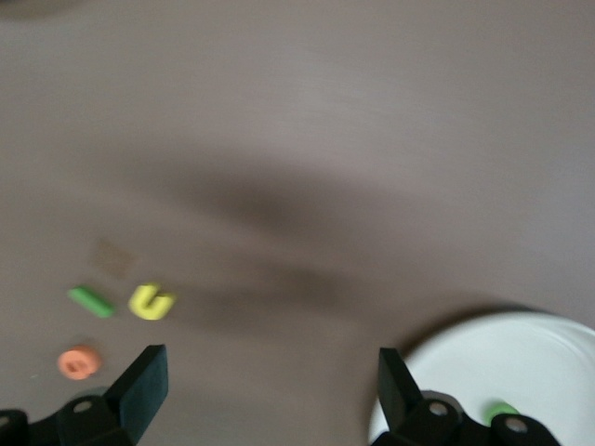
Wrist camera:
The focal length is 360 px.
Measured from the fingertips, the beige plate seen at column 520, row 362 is 21 cm away.
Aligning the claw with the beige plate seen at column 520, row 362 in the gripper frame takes 18 cm to the right and 6 cm down.
